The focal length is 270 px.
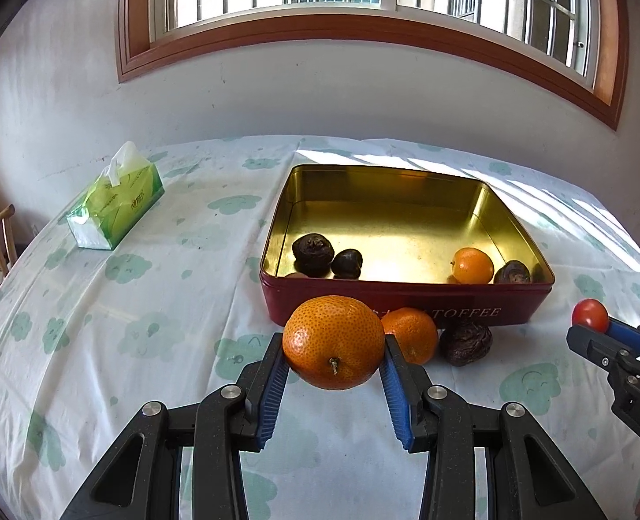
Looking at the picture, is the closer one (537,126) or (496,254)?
(496,254)

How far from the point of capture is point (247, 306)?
0.21 m

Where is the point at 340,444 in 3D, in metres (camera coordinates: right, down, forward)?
(0.011, 0.109, 0.133)

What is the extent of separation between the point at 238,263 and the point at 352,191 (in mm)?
156

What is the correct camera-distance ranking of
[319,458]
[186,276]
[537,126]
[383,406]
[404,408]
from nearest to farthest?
[404,408] < [319,458] < [383,406] < [186,276] < [537,126]

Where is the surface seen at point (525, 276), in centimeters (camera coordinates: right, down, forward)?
(18.1, 1.3, 18.8)

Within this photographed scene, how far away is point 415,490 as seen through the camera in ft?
0.35

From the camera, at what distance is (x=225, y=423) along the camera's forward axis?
61 millimetres

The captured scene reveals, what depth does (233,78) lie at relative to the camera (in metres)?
0.54

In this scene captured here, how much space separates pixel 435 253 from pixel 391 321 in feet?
0.42

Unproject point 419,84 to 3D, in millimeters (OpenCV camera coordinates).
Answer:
(225, -412, 504)

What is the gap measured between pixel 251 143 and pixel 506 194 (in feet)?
1.56

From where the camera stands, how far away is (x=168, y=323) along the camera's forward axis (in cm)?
19.6

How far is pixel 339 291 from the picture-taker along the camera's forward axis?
0.542ft

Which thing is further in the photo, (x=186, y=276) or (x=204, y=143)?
(x=204, y=143)

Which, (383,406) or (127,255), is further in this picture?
(127,255)

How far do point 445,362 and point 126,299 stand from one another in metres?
0.28

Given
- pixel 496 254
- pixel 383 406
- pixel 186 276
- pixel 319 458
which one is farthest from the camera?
pixel 496 254

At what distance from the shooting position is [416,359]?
0.15 metres

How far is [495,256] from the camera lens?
0.25m

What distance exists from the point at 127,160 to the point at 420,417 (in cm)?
39.4

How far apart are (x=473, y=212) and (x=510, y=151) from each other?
0.47 metres

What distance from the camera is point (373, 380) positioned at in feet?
0.54
